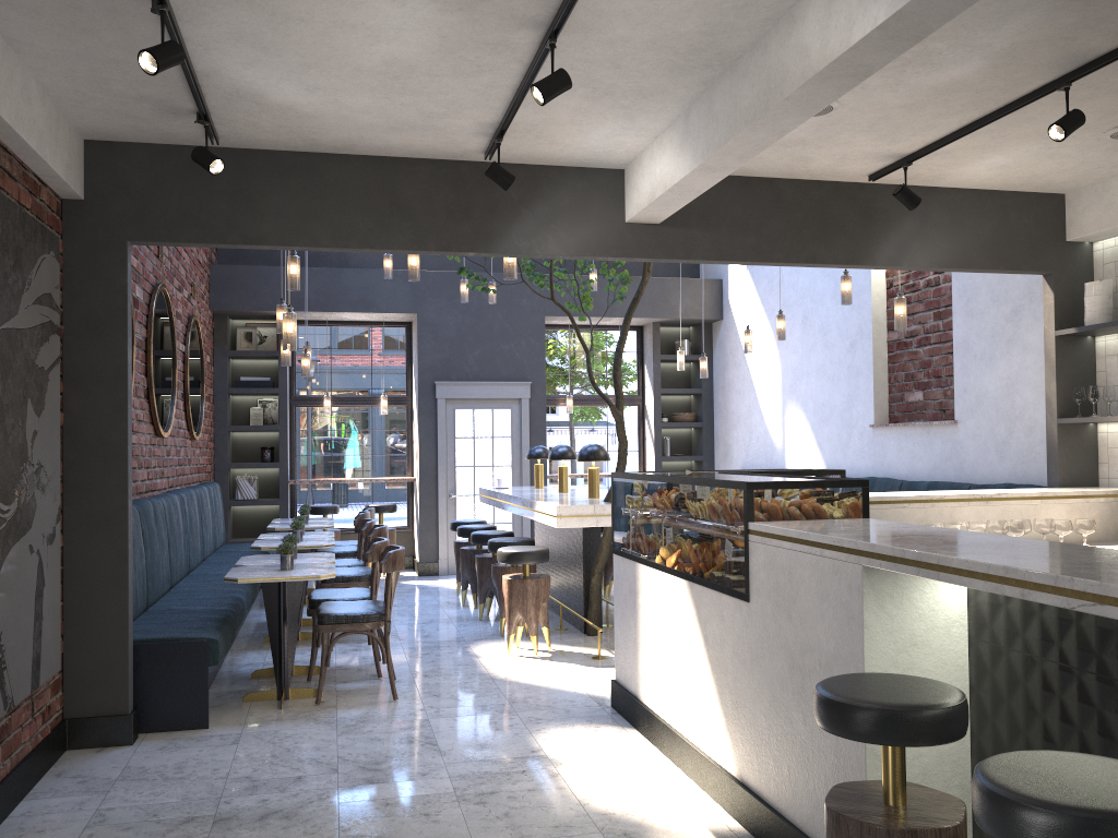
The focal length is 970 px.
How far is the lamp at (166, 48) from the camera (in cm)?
330.0
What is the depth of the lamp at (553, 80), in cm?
361.6
